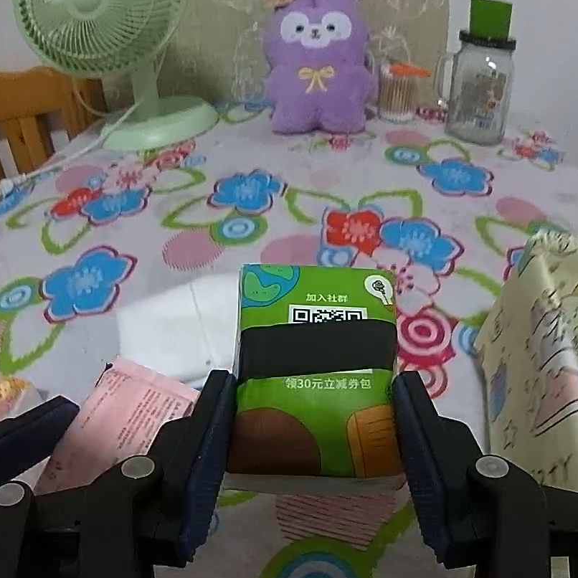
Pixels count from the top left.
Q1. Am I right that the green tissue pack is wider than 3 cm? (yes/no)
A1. yes

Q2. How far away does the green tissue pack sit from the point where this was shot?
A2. Close to 11.7 cm.

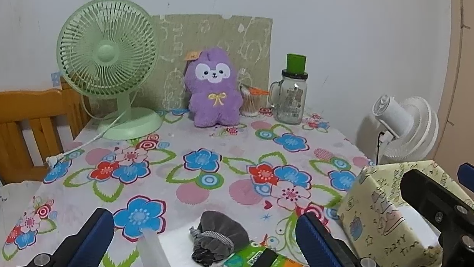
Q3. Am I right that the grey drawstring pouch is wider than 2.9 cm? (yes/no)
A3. yes

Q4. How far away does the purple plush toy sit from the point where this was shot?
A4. Close to 57.7 cm.

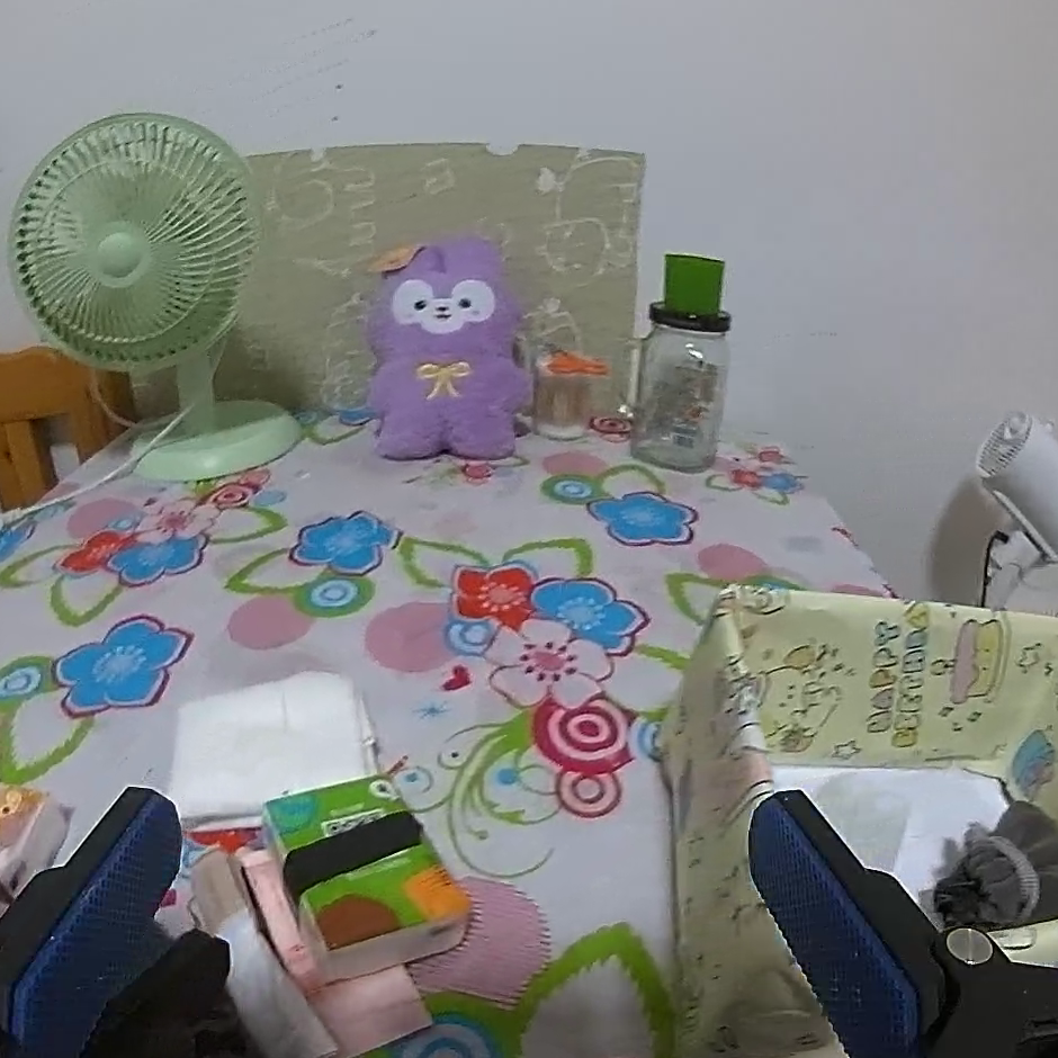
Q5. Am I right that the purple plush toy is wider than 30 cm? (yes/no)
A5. no

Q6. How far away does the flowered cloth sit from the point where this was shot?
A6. Close to 45.5 cm.

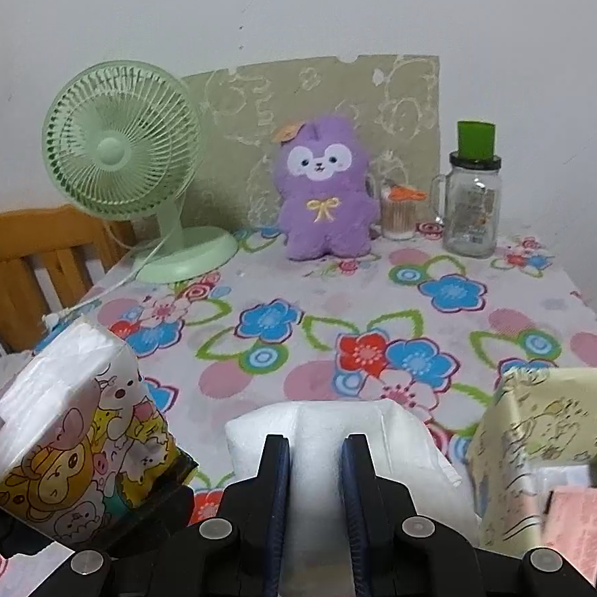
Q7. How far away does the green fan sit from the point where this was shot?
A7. Close to 41.8 cm.

